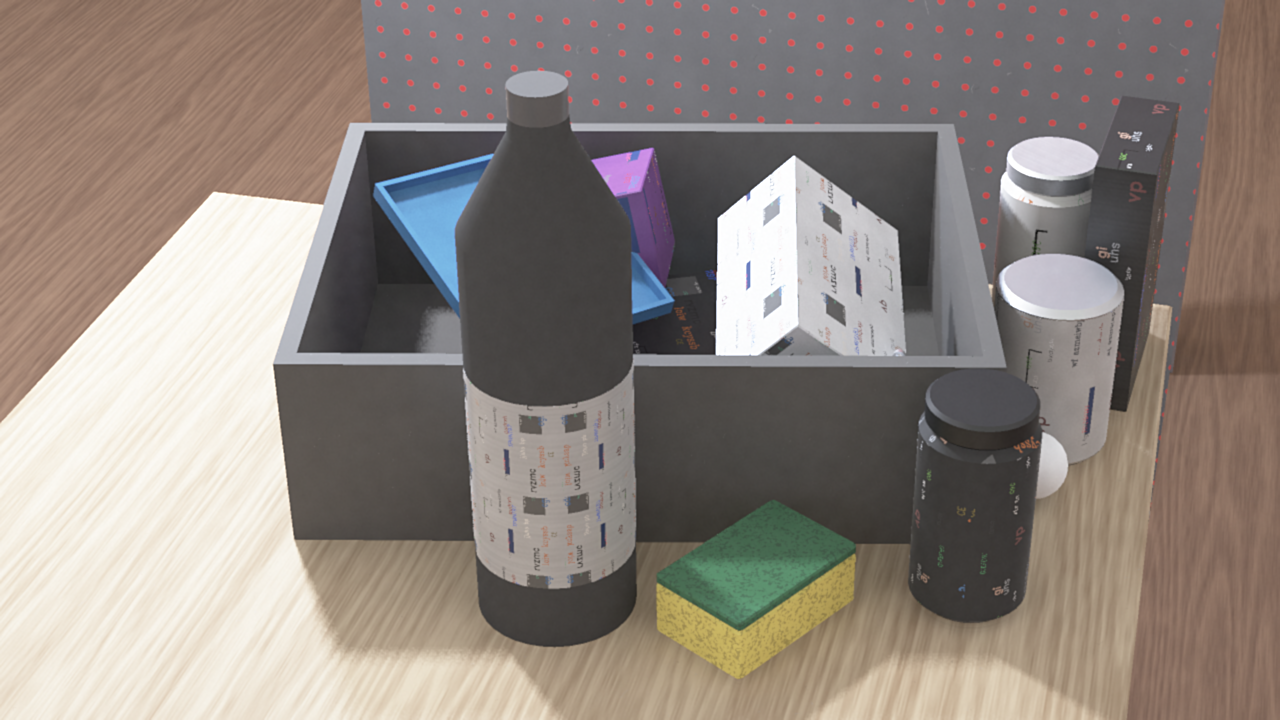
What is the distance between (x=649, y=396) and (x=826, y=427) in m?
0.10

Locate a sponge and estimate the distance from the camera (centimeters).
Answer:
(755, 588), 113.7 centimeters

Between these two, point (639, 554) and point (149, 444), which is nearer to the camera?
point (639, 554)

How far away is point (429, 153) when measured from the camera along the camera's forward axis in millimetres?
1431

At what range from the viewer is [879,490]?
1.21 meters

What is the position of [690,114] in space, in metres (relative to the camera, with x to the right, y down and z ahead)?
(0.043, -0.211, 1.855)

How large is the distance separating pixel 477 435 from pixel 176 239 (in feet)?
1.71

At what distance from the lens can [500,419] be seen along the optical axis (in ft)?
3.57

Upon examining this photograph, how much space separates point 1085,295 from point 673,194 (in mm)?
313

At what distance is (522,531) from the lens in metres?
1.12

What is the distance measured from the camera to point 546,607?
3.758 feet

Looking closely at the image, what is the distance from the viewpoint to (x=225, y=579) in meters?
1.21

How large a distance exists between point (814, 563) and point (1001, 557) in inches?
3.90

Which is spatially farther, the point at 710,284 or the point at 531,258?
the point at 710,284

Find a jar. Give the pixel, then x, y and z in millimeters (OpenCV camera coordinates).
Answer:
(975,495), at (174, 70, 1120)

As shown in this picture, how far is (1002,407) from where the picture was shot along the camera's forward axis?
111.7 centimetres

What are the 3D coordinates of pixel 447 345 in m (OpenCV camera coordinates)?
(-0.127, -0.010, 1.417)

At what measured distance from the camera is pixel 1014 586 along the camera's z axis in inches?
45.74

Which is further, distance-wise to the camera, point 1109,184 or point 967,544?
point 1109,184
